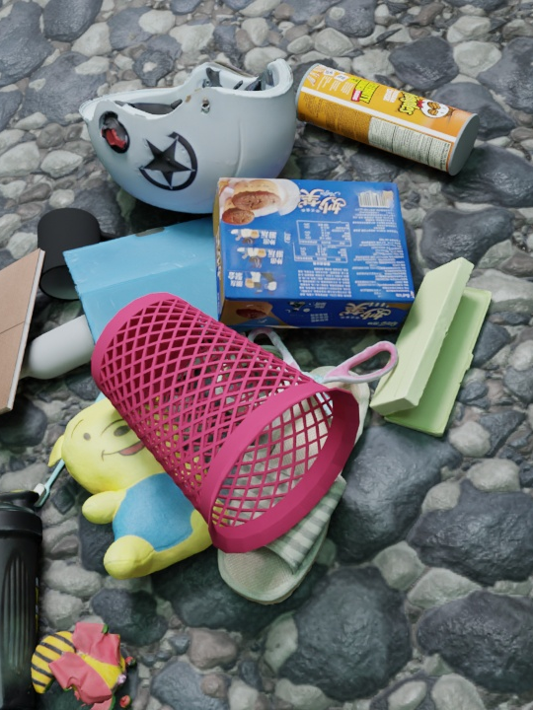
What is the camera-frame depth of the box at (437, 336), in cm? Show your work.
Opposite edges: (466, 259), (401, 426)
True size parallel to the image plane ≈ 19.4 cm
Apparent size = sqrt((466 - 401)^2 + (426 - 259)^2) = 179 px
Focal length ≈ 910 px
Depth = focal length * true size / apparent size = 910 * 19.4 / 179 = 98.6 cm
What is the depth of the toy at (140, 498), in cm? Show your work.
Opposite edges: (71, 419), (182, 560)
True size parallel to the image plane ≈ 19.0 cm
Apparent size = sqrt((182 - 71)^2 + (560 - 419)^2) = 179 px
Depth = focal length * true size / apparent size = 910 * 19.0 / 179 = 96.6 cm
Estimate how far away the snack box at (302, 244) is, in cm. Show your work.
Opposite edges: (215, 254), (409, 254)
True size parallel to the image plane ≈ 21.3 cm
Apparent size = 409 - 215 = 194 px
Depth = focal length * true size / apparent size = 910 * 21.3 / 194 = 99.9 cm
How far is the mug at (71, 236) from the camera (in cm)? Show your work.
Opposite edges: (71, 207), (71, 301)
True size parallel to the image plane ≈ 11.6 cm
Apparent size = 301 - 207 = 94 px
Depth = focal length * true size / apparent size = 910 * 11.6 / 94 = 112.3 cm
